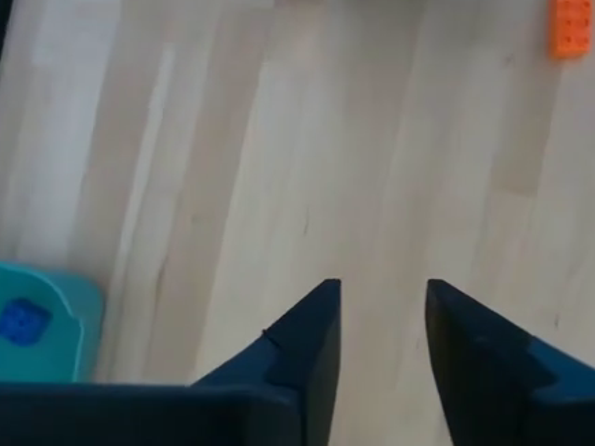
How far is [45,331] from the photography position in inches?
16.98

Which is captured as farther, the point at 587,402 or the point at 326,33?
the point at 326,33

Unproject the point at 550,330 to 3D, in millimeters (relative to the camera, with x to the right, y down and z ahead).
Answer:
(241, 102, 398)

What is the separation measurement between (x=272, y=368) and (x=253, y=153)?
374mm

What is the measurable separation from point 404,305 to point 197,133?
10.02 inches

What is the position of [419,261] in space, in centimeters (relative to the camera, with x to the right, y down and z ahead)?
(11.6, 3.7, 41.0)

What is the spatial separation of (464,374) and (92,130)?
1.452 feet

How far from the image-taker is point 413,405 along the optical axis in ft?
1.335

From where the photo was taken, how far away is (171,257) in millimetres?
429

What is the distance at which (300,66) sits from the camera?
426 mm

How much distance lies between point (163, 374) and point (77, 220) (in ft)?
0.543

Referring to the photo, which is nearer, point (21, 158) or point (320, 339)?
point (320, 339)

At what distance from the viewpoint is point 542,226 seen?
0.401 meters

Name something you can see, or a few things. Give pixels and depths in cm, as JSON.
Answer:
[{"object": "small blue block", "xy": [22, 320], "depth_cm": 41.3}]

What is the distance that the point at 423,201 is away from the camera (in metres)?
0.412

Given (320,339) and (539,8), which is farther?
(539,8)

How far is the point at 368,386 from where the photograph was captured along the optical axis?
0.411m

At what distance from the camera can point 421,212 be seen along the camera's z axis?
16.21 inches
